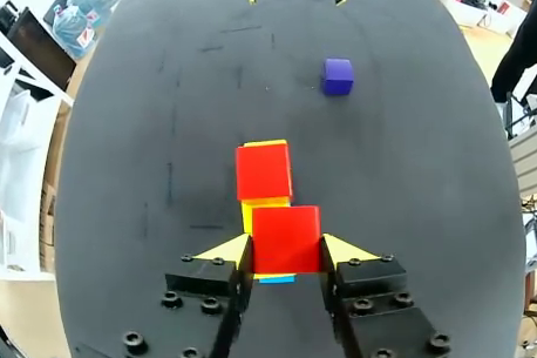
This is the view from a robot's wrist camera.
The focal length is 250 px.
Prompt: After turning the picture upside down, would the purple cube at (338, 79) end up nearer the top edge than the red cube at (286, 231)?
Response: no

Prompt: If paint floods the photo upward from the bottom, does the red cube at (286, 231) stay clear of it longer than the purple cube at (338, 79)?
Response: no

